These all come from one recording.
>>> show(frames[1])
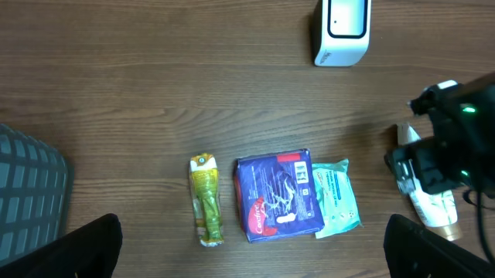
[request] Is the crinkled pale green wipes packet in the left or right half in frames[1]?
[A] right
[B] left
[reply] [A] right
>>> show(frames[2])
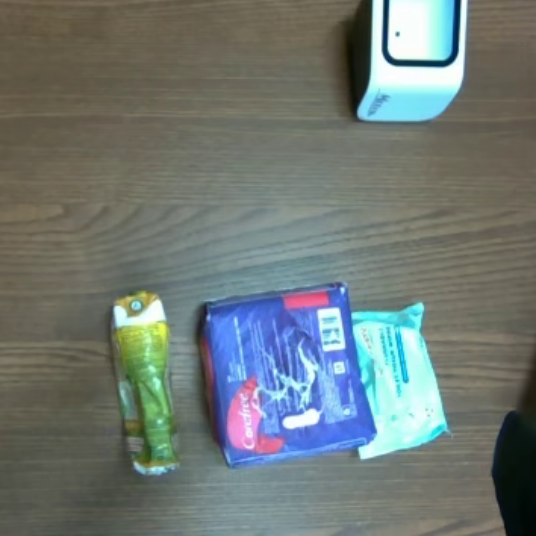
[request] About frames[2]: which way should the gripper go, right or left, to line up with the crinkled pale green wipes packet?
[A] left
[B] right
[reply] [B] right
